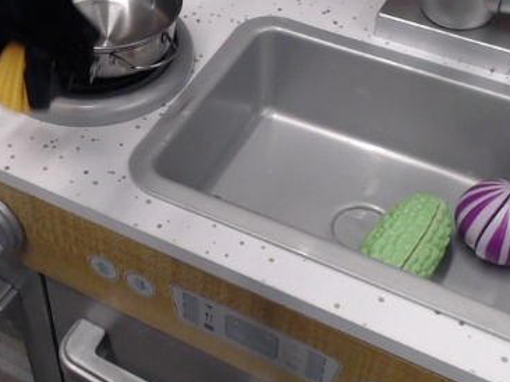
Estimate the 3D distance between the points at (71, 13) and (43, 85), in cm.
4.3
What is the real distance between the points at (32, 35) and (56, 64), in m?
0.021
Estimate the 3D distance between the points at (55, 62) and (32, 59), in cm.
1.2
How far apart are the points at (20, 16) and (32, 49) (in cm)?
2.0
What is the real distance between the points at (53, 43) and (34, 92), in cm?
3.7
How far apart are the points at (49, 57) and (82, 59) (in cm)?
1.7
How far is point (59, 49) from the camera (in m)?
0.431
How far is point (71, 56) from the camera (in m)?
0.434
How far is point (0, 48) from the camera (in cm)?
48.3
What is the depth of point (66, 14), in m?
0.426
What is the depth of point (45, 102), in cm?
45.8
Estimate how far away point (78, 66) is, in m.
0.433
